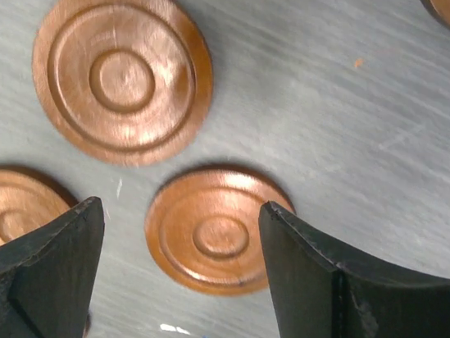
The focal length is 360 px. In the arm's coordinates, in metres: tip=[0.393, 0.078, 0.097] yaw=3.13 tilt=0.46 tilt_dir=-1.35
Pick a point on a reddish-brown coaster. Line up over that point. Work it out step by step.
Reddish-brown coaster: pixel (123, 75)
Spot straight below the gripper: (198, 136)
Offset right in the picture ~ -0.044 m
Offset up in the picture ~ 0.039 m
Picture right, in the arm's axes = (cos(yaw), sin(yaw)) = (cos(3.13), sin(3.13)) = (-1.000, 0.012)
Picture up, in the arm's axes = (-sin(yaw), cos(yaw)) = (-0.012, -1.000)
Move = offset right * picture right + offset up * picture up = -0.044 * (-1.000, 0.012) + 0.039 * (-0.012, -1.000) = (0.044, -0.040) m
Target = tip + move = (0.393, 0.078) + (0.044, -0.040) = (0.437, 0.038) m
Distance to move = sqrt(0.044**2 + (-0.040)**2) = 0.059 m
Lined up already (within 0.02 m)? 0.059 >= 0.02, so no
